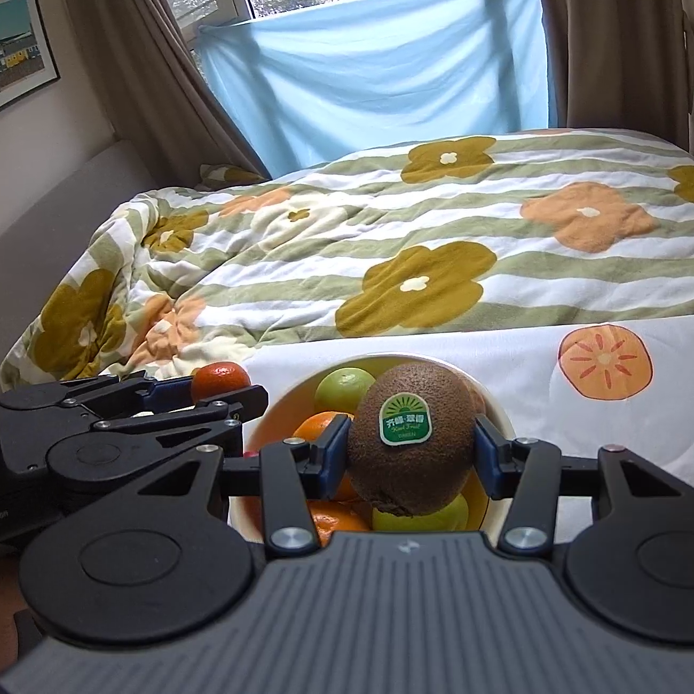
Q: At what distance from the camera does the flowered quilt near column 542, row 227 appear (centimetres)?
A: 75.2 centimetres
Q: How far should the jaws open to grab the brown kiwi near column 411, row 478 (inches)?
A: 1.6 inches
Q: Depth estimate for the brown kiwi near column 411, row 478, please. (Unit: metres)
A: 0.116 metres
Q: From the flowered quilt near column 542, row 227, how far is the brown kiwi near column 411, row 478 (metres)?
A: 0.735 metres
